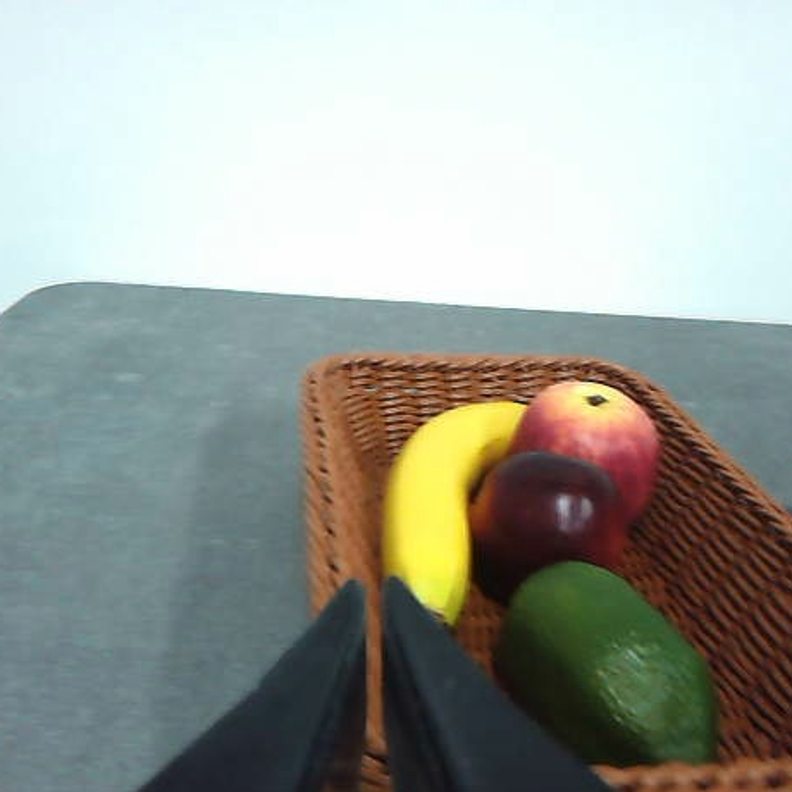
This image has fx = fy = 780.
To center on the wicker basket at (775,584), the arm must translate right.
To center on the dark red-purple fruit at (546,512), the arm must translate right.
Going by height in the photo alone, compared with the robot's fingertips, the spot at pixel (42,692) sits lower.
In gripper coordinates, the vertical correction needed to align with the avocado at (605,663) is 8.6 cm down.
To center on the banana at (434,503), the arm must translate right.
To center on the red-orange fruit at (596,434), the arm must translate right.
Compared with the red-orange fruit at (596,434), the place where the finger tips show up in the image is lower.
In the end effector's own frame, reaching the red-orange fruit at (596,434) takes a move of 9.8 cm to the right, 6.0 cm down and 21.8 cm forward.
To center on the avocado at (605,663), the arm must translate right.
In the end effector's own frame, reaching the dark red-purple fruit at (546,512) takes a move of 6.7 cm to the right, 7.4 cm down and 17.1 cm forward.
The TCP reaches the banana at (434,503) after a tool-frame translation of 2.4 cm to the right, 8.0 cm down and 19.0 cm forward.
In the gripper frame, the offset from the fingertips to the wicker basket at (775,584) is 15.1 cm to the right, 9.4 cm down and 15.2 cm forward.
